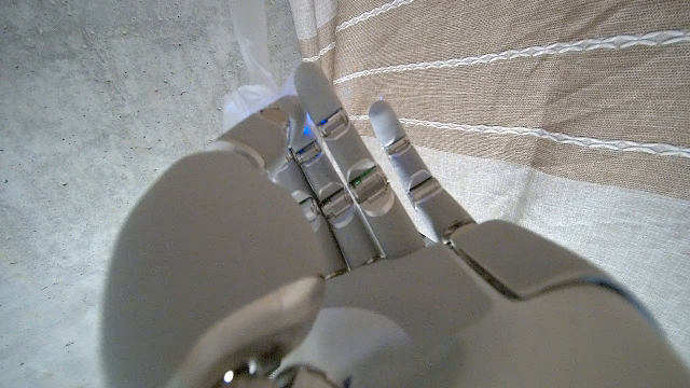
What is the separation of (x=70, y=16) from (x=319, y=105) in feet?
2.398

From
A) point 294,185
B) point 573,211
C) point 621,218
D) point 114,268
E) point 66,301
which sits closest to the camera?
point 114,268

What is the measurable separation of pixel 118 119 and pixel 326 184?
0.731 m

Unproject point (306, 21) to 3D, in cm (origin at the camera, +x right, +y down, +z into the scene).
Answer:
(-9.8, -48.5, 70.6)

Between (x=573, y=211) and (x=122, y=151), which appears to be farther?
(x=122, y=151)

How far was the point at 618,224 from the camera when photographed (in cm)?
33.8

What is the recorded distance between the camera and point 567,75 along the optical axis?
0.321 metres

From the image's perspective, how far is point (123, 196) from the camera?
2.082ft

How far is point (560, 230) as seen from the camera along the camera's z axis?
39.4 cm

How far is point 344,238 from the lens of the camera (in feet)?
0.342

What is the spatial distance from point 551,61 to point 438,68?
0.578 feet

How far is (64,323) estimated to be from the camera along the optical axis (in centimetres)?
64.4

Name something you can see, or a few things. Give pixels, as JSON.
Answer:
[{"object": "tape", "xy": [251, 43]}]

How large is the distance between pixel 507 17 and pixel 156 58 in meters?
0.740

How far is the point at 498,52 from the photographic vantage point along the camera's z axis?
37.6cm

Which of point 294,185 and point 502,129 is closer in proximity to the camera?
point 294,185

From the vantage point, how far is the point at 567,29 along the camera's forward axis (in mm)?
306

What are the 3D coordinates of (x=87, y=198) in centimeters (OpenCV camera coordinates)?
(-62.3, -0.3, 59.2)
